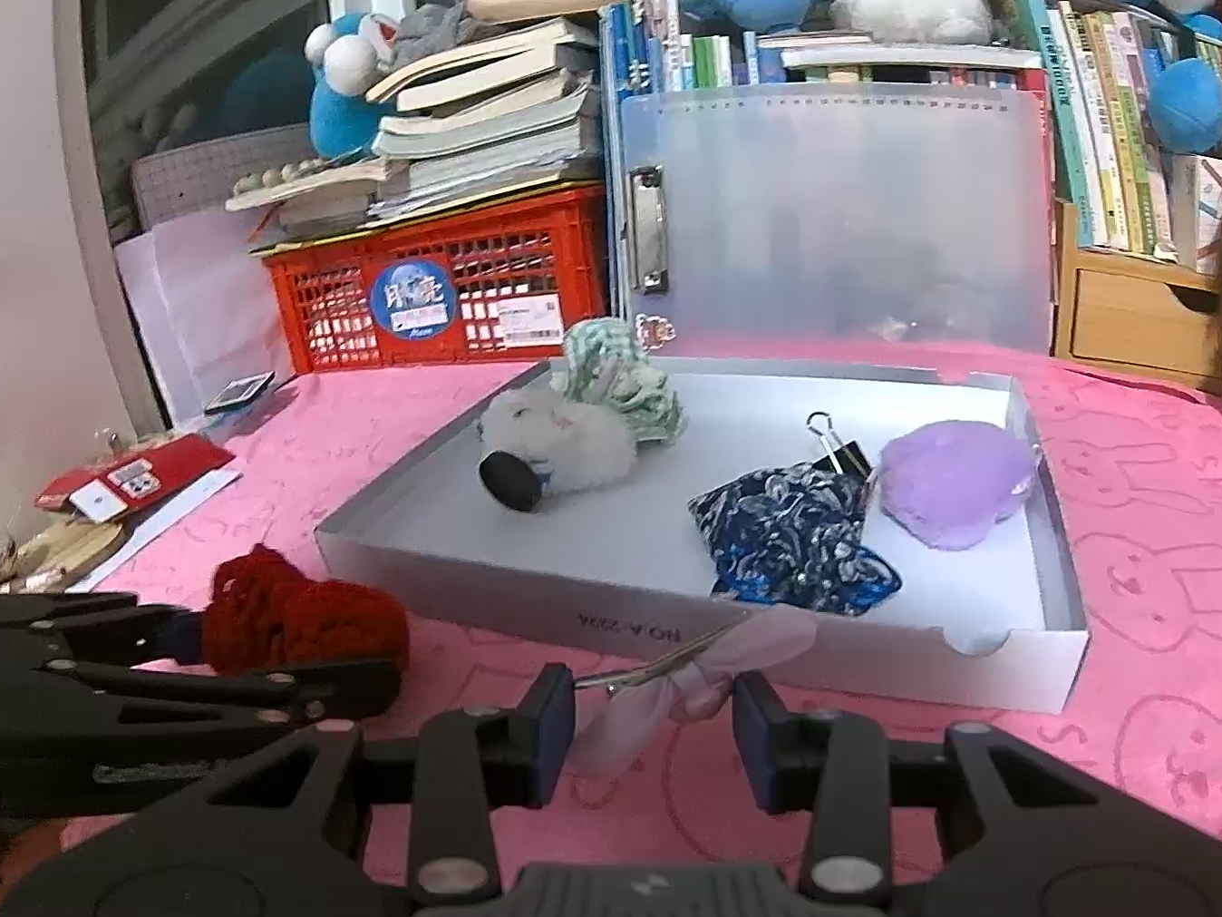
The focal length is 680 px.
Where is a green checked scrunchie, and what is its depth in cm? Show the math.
Position in the image: (625, 378)
Endpoints: (566, 338), (682, 415)
Size in the image = √((682 - 566)² + (415 - 338)²) = 139 px
Physical size ≈ 8.2 cm
Depth = focal length · physical size / size in the image = 680 · 8.2 / 139 = 40.1 cm
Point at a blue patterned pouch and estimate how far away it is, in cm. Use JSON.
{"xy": [788, 532], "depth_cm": 24.1}
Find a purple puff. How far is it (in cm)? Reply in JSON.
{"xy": [960, 487], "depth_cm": 26.5}
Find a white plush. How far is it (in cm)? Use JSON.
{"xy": [561, 455], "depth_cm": 32.7}
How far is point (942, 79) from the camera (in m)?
0.41
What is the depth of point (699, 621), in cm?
21.6
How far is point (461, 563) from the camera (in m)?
0.24
